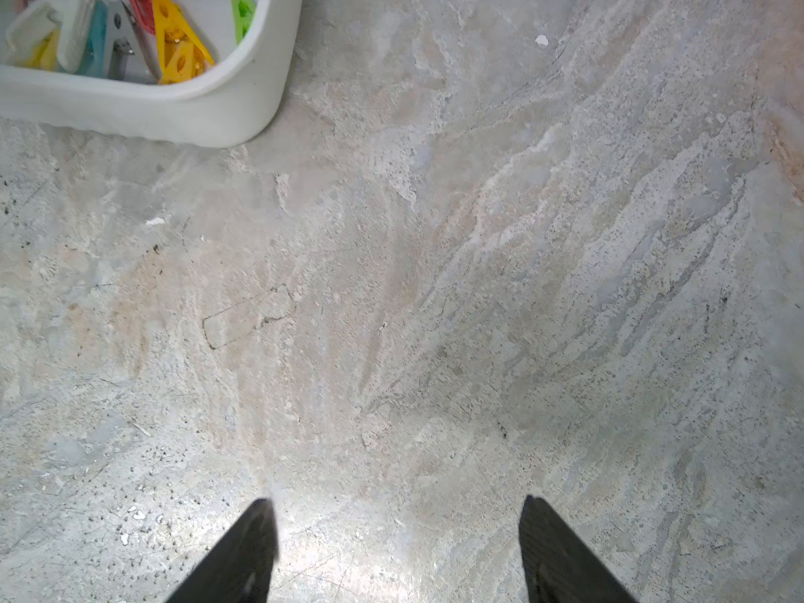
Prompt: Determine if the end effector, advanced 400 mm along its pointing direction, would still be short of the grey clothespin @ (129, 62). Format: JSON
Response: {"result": false}

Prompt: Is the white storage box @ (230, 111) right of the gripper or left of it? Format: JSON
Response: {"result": "left"}

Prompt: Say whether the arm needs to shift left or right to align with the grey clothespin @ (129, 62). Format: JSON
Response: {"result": "left"}

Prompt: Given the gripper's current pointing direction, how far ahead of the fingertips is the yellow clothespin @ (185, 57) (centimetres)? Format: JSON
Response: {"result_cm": 21.7}

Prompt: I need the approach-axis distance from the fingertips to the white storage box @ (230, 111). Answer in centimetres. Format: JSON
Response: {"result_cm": 16.0}

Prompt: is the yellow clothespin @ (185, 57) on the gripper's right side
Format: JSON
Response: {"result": false}

